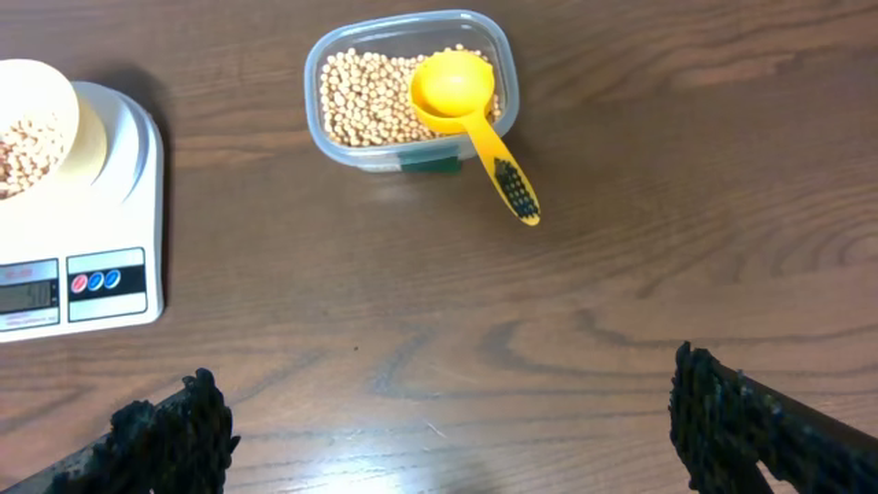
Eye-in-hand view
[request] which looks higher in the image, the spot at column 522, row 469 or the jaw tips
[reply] The jaw tips
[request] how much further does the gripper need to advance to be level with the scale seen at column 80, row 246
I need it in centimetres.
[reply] 25.9 cm
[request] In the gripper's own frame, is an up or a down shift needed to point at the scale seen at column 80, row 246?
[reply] Down
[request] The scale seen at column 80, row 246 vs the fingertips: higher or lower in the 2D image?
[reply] Higher
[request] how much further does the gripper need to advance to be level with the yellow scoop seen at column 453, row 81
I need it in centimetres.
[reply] 29.0 cm
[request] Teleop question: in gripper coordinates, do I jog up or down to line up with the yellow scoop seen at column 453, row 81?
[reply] Up
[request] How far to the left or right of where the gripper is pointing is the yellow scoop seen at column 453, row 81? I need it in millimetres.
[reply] 12 mm right
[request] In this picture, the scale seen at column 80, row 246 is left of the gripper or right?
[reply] Left
